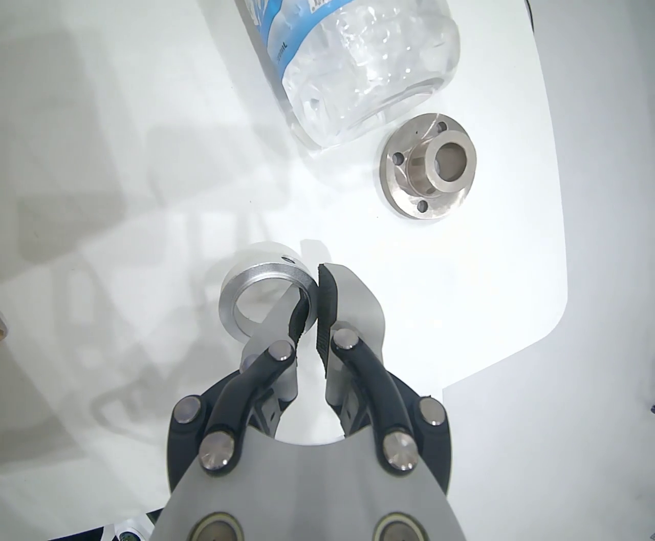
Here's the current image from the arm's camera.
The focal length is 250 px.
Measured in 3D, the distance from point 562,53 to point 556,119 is 9 inches.
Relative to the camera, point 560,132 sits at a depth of 30 inches.
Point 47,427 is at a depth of 7 inches.
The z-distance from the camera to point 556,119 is 30 inches.
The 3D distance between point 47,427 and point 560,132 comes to 52 inches.
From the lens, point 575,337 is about 37 inches away.
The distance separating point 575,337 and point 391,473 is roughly 53 inches.
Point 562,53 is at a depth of 28 inches.
